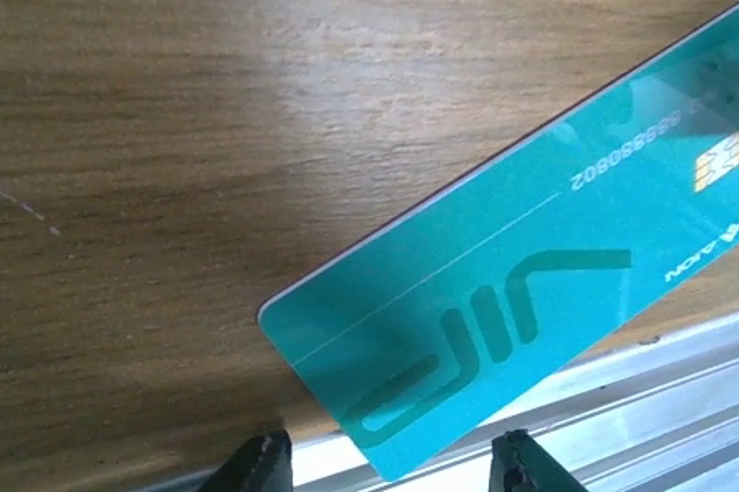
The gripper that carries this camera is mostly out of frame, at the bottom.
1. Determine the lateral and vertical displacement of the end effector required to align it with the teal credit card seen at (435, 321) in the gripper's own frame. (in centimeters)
0.7 cm right and 2.0 cm up should do it.
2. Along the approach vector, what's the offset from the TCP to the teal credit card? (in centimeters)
1.1 cm more.
